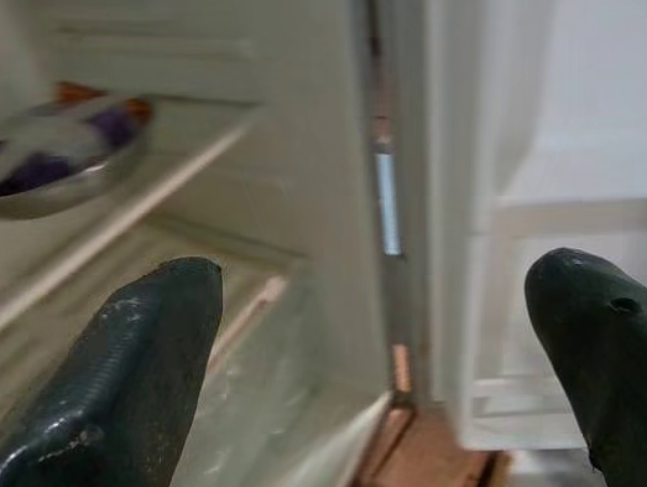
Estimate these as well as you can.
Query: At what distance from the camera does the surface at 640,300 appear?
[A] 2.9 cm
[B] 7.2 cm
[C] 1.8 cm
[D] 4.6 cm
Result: [B]
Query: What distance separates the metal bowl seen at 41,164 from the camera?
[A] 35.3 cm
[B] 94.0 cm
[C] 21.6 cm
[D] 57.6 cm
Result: [A]
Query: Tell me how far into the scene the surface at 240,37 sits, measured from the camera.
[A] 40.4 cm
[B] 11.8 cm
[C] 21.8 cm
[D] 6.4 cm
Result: [A]
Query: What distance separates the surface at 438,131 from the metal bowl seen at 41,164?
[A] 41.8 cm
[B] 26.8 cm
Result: [B]
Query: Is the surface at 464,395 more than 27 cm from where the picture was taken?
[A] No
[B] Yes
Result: [B]
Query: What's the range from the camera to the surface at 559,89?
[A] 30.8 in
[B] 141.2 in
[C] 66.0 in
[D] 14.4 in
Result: [D]
